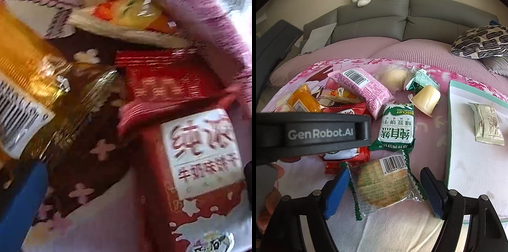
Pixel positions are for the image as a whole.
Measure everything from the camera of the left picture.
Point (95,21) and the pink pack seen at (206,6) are 1.9in apart.
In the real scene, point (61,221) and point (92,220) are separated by 0.6in, point to point.
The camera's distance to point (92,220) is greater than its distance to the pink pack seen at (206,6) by 1.1in.
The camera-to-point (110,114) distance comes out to 5.3in.
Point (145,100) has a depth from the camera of 5.1in.
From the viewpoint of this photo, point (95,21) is 4.4in away.
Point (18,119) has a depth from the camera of 3.8in.
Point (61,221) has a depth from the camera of 4.7in.
